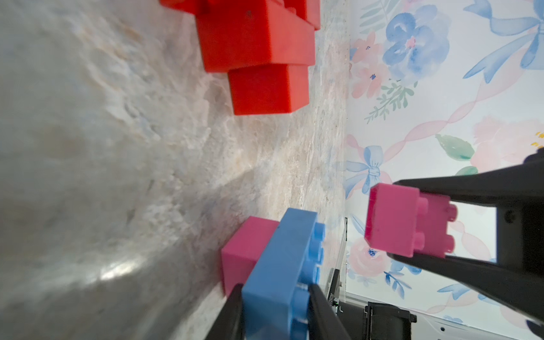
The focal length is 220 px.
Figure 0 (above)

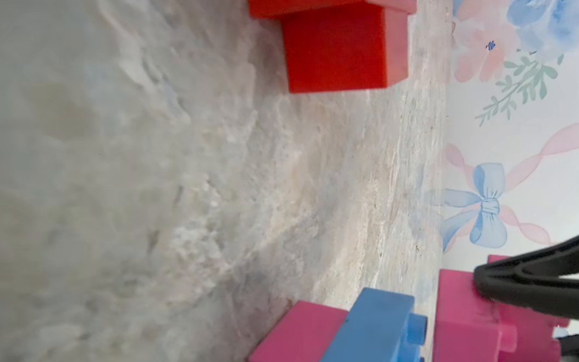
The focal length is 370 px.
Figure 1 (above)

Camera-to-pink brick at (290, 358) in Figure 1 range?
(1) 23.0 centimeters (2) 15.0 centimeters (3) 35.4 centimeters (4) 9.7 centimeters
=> 4
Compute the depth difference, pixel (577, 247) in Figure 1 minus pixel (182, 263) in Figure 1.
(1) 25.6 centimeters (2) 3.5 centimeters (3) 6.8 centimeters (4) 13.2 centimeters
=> 2
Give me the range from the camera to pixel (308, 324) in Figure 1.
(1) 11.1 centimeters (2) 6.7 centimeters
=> 1
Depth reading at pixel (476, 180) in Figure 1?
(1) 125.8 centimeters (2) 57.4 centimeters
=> 2
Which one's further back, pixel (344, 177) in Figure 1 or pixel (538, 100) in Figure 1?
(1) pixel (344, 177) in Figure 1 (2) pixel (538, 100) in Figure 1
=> 2
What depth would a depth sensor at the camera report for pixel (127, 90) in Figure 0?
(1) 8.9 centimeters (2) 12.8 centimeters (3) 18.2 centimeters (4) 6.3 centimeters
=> 4
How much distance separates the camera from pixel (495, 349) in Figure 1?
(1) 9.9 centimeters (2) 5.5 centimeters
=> 1
